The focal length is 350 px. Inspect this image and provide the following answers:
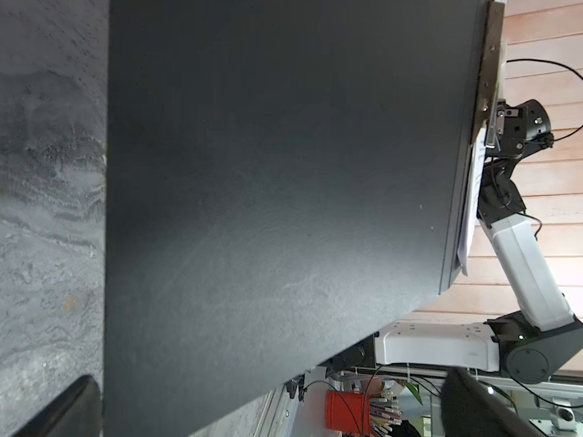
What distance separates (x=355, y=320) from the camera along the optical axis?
18.8cm

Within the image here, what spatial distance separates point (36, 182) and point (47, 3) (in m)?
0.09

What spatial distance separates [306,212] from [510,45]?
0.88 m

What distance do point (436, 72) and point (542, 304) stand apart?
50.5cm

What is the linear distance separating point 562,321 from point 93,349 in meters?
0.64

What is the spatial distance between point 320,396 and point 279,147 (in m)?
0.90

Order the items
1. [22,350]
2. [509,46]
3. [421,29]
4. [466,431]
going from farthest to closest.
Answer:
1. [509,46]
2. [421,29]
3. [22,350]
4. [466,431]

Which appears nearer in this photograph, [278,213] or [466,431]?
[466,431]

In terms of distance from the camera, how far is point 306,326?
0.15 meters

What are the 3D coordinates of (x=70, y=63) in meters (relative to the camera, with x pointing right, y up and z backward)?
(-0.124, 0.081, -0.180)

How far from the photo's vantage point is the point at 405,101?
18.6 cm

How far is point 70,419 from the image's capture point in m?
0.08

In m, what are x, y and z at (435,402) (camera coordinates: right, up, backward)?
(0.384, -0.459, -0.996)

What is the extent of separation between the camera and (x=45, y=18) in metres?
0.17

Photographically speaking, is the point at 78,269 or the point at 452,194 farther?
the point at 452,194

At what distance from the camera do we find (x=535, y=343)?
0.56 m

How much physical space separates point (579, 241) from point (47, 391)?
104.9 cm

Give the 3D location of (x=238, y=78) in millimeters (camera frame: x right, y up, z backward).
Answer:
(-17, 42, -107)

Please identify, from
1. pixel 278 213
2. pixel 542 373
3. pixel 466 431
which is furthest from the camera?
pixel 542 373

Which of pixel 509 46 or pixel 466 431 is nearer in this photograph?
pixel 466 431

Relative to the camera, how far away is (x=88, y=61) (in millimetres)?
193

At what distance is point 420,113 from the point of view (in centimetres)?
20.1

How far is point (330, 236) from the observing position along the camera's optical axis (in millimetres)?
162
